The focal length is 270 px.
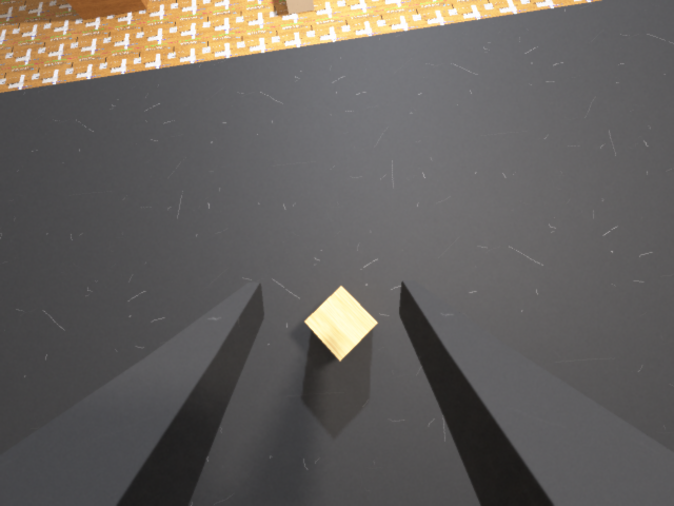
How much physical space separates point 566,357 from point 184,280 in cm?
31.7

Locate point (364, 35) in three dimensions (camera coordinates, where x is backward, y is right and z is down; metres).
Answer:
(-1.299, 0.136, -1.060)

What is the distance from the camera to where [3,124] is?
0.297m

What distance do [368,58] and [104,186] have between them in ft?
1.005

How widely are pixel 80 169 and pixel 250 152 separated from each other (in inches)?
7.01

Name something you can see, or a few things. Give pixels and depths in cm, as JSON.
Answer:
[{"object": "cube", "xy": [340, 323], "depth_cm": 18.5}]

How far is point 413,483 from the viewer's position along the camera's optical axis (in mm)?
188

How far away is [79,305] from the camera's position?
0.776 feet

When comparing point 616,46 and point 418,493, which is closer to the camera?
point 418,493

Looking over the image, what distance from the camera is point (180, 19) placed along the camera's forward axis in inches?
55.16

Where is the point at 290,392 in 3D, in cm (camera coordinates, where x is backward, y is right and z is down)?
(-20.8, -3.7, 10.9)

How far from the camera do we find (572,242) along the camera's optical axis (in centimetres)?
22.7

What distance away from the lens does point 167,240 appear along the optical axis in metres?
0.248

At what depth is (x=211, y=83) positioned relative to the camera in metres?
0.296

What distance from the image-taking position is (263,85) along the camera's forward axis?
0.956 feet

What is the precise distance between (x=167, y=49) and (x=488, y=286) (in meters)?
1.832

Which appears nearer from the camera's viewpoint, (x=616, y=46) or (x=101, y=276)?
(x=101, y=276)
